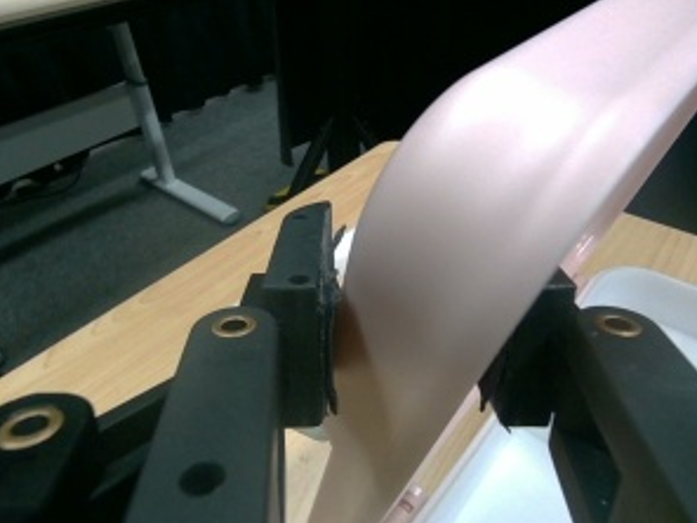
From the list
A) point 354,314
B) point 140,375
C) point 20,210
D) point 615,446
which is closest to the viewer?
point 615,446

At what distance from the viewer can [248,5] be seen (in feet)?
8.039

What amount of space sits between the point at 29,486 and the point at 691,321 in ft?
0.938

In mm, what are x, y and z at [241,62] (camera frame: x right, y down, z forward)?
(-532, -993, 2551)

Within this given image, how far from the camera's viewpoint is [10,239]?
170.2 cm

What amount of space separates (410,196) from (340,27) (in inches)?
53.96

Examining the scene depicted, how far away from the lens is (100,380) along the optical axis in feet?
1.294

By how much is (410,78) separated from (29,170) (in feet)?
3.784

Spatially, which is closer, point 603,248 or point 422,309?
point 422,309

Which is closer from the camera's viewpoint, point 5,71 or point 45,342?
point 45,342

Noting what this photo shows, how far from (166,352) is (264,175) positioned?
1.585m

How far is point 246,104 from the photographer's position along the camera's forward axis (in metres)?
2.483

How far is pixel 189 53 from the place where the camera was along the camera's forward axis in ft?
7.595

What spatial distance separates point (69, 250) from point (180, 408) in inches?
70.67

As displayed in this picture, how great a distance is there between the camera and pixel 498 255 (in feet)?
0.223

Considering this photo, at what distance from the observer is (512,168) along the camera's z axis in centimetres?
6.8

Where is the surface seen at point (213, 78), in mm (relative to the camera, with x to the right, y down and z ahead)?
(-648, -877, 2460)

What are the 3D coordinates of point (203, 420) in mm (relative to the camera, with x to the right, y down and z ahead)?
(-17, 18, 59)

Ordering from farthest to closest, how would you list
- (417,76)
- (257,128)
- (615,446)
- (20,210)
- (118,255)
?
1. (257,128)
2. (20,210)
3. (118,255)
4. (417,76)
5. (615,446)

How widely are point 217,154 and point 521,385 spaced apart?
2.131 metres

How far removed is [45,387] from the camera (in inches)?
15.43

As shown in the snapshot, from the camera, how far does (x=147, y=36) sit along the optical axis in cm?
213.3

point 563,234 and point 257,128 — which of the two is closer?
point 563,234
